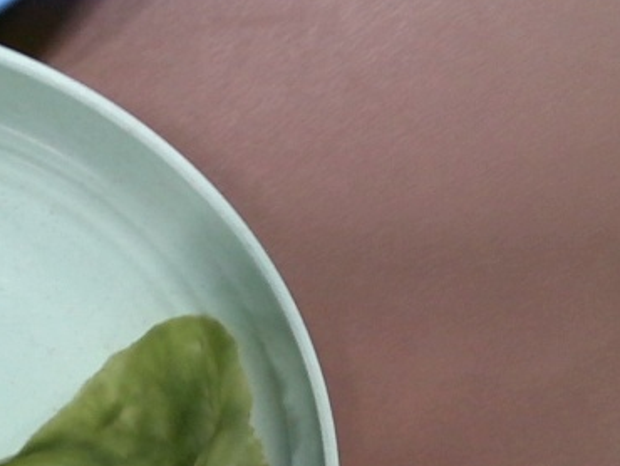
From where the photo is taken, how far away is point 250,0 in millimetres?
169

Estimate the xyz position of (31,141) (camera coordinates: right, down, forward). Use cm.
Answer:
(-5.8, -1.9, 13.2)

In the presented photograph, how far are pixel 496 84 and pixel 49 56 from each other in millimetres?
117

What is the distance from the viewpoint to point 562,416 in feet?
0.594

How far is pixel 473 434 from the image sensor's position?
17.5 cm

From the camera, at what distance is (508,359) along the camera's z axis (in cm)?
17.9

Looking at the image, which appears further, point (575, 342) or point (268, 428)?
point (575, 342)

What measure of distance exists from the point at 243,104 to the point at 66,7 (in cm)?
4.9

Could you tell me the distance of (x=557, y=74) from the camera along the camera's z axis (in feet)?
0.614

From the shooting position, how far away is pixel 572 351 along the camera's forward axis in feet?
0.601

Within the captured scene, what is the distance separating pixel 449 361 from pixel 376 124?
66 millimetres

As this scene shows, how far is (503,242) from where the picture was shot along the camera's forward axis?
181 mm

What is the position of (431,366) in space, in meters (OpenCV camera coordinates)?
(0.032, 0.036, 0.174)

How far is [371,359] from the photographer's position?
0.557ft

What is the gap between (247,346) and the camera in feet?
0.455

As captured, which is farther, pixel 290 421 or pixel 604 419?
pixel 604 419

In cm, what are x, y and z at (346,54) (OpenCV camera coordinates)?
(0.9, -4.6, 17.4)

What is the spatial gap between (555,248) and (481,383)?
4.2 cm

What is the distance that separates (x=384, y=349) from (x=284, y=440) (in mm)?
42

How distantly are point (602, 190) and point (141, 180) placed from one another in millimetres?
128

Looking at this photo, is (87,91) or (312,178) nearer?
(87,91)

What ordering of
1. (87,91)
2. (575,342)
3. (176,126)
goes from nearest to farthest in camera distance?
(87,91) < (176,126) < (575,342)

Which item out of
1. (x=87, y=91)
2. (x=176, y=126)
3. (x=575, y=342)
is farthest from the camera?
(x=575, y=342)
